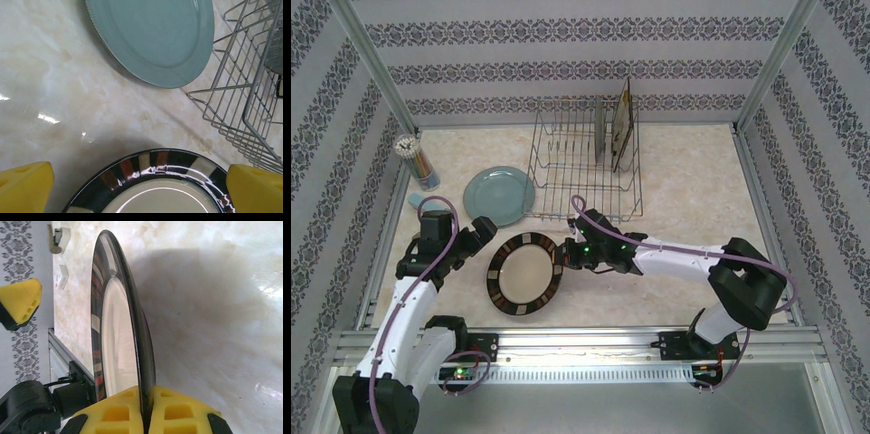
Operator: Ranking the surface at (72, 278) and the surface at (107, 331) by distance from the camera, which comes out farther?
Robot: the surface at (72, 278)
Operator: Say the depth of the surface at (191, 253). Round it.
Robot: 16 cm
Operator: How long would a straight line from the surface at (72, 278) to the plate seen at (117, 331) be? Round it.
Robot: 25 cm
